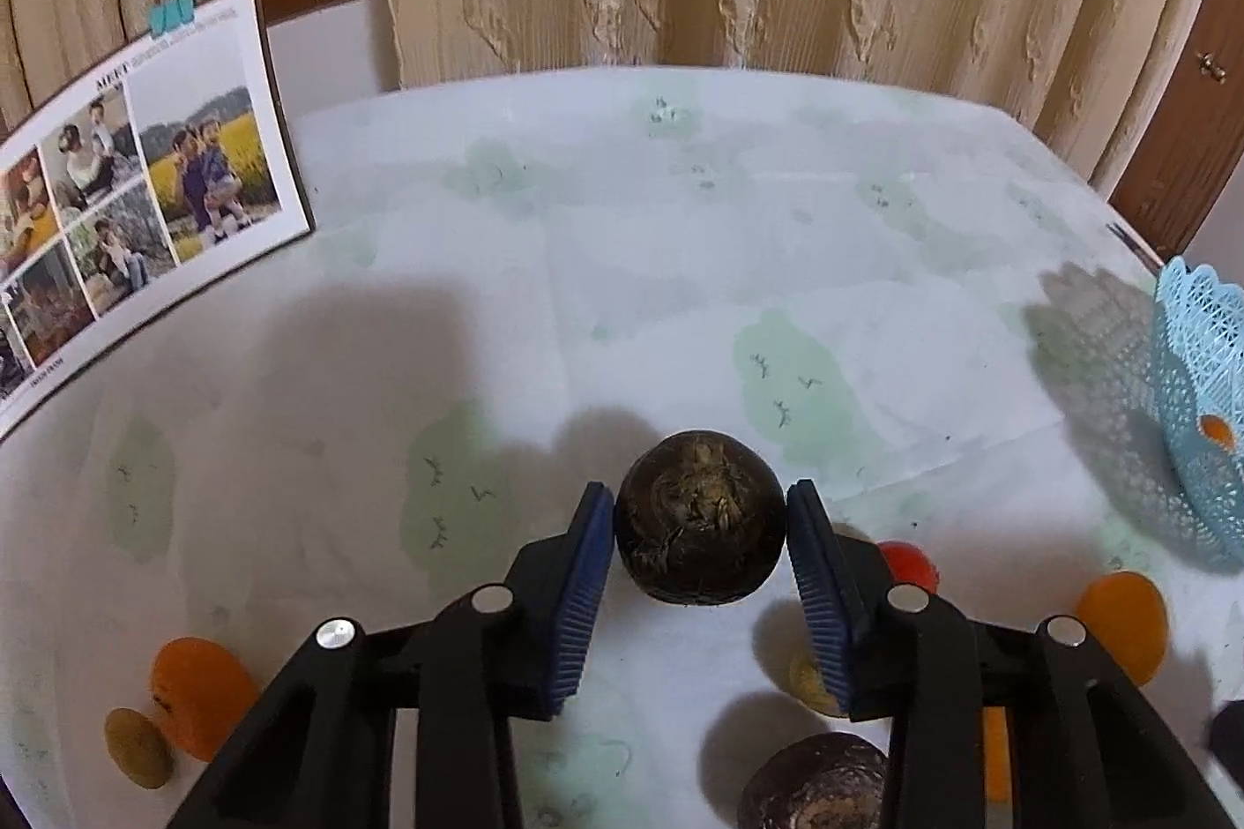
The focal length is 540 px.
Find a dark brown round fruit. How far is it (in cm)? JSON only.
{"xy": [699, 516], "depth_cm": 11.1}
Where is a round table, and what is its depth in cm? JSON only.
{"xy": [618, 268], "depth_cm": 22.8}
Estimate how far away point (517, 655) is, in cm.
6.7
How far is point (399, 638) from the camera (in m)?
0.069
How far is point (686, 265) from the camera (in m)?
0.234
